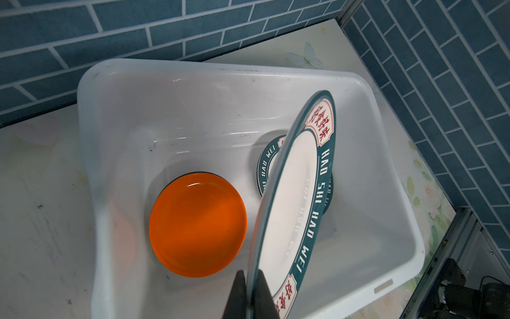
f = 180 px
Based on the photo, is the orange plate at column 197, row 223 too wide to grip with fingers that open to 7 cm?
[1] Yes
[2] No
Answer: [1]
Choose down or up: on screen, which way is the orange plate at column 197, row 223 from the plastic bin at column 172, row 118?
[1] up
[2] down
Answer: [2]
